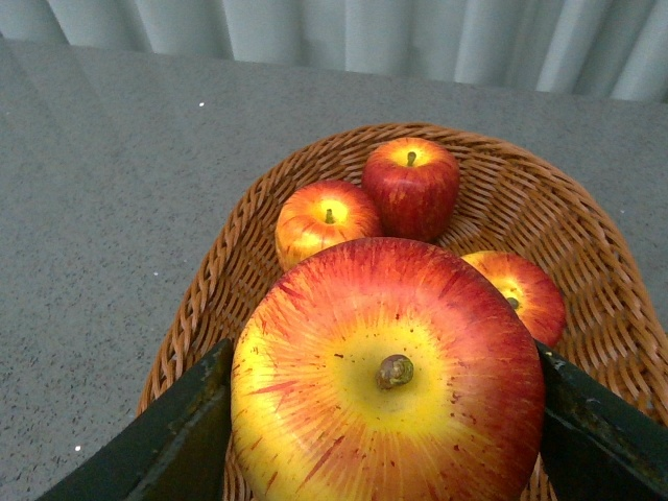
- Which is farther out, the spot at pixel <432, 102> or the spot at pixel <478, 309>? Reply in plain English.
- Comparing how far the spot at pixel <432, 102> and the spot at pixel <478, 309> are from the camera, the farther is the spot at pixel <432, 102>.
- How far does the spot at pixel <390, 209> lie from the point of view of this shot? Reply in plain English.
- The distance from the camera to the spot at pixel <390, 209> comes out to 26.9 cm.
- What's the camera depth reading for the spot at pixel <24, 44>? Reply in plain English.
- The photo places the spot at pixel <24, 44> at a depth of 67.3 cm.
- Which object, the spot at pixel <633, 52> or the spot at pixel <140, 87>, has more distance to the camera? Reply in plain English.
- Ranking the spot at pixel <633, 52> and the spot at pixel <140, 87> by depth, the farther comes out as the spot at pixel <140, 87>.
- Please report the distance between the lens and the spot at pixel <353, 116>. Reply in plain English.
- The spot at pixel <353, 116> lies at roughly 46.9 cm from the camera.
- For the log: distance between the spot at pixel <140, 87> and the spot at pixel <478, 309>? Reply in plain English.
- The distance from the spot at pixel <140, 87> to the spot at pixel <478, 309> is 59.8 cm.
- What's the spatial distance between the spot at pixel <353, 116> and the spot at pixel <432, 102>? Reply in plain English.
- The distance separating the spot at pixel <353, 116> and the spot at pixel <432, 102> is roughly 9.8 cm.
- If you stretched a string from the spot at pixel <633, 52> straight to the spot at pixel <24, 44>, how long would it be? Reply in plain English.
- The distance from the spot at pixel <633, 52> to the spot at pixel <24, 44> is 87.0 cm.
